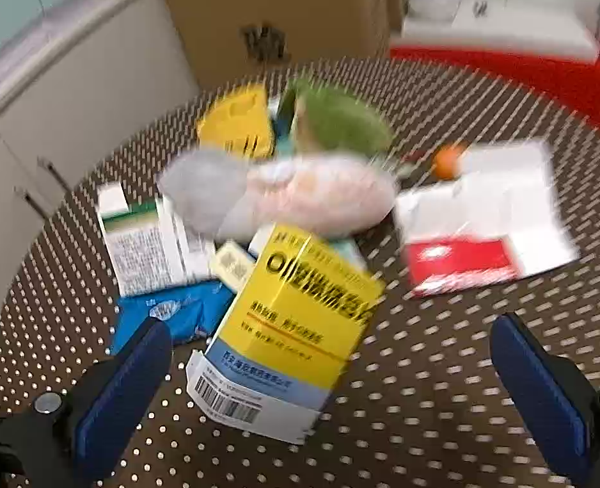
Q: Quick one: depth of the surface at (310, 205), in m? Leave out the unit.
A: 0.199
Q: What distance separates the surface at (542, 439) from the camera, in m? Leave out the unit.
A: 0.073
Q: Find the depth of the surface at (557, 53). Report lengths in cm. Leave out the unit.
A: 90.8
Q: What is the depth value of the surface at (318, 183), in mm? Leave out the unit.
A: 201
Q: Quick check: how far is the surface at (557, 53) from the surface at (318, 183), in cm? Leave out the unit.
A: 117.4
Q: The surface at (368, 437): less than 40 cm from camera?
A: yes
